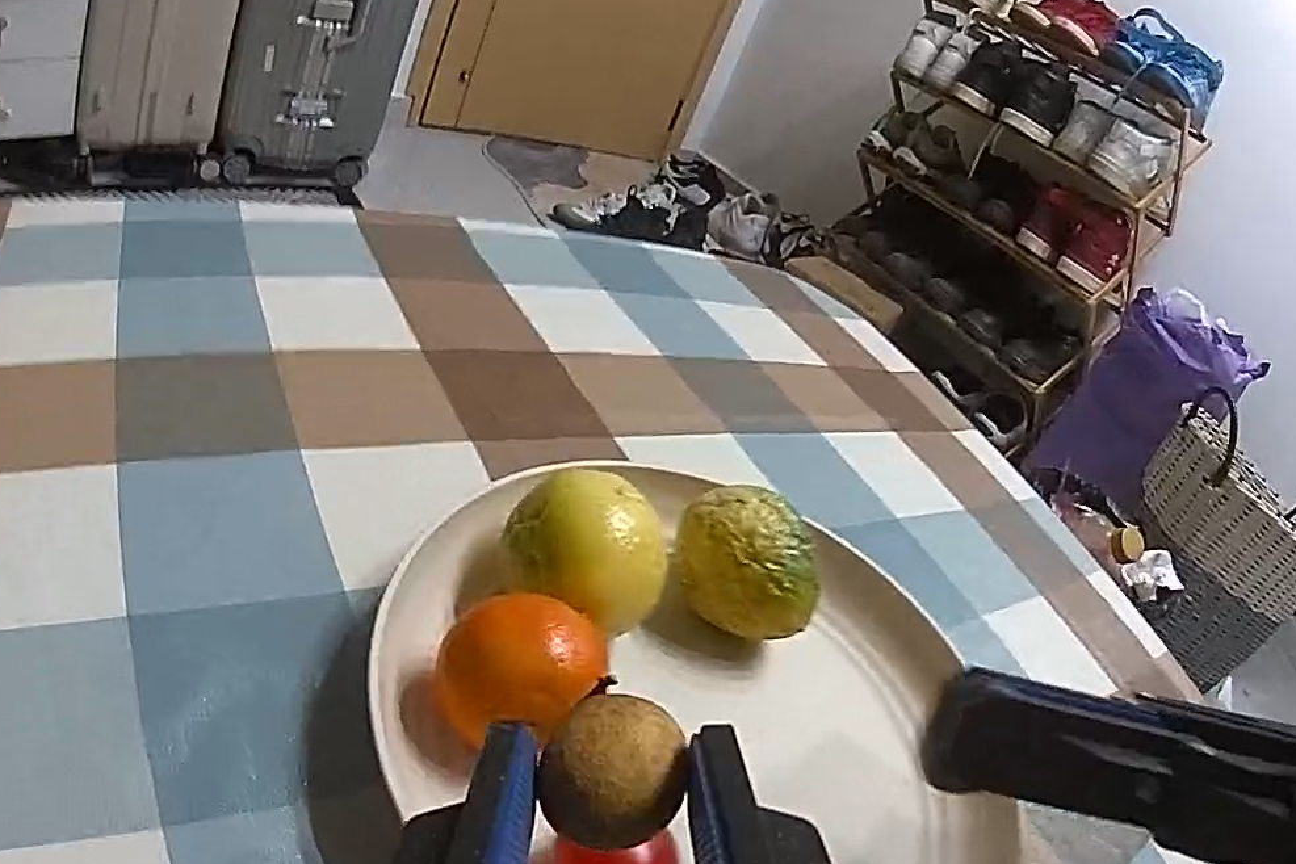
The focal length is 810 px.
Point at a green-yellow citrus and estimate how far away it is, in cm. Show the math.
Location: (747, 562)
Opposite edges: (747, 486), (747, 644)
Apparent span = 644 - 486 = 158 px
Physical span: about 5.0 cm
Distance from the camera = focal length * physical span / apparent span = 810 * 5.0 / 158 = 25.6 cm
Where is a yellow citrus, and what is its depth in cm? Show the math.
Location: (587, 536)
Opposite edges: (518, 505), (665, 583)
Apparent span = sqrt((665 - 518)^2 + (583 - 505)^2) = 166 px
Physical span: about 4.6 cm
Distance from the camera = focal length * physical span / apparent span = 810 * 4.6 / 166 = 22.4 cm
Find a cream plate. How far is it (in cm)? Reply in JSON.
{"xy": [869, 713], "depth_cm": 26.2}
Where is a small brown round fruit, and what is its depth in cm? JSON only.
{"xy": [613, 785], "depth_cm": 12.0}
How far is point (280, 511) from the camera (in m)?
0.243
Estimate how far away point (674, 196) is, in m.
2.214
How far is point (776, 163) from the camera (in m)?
2.354
